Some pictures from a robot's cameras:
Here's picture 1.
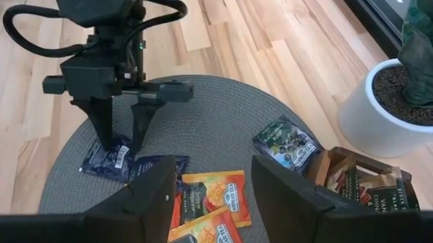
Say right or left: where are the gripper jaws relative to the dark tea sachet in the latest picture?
left
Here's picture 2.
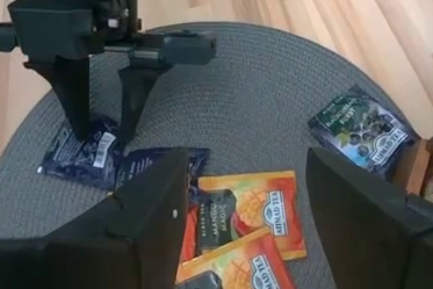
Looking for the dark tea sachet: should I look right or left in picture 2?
right
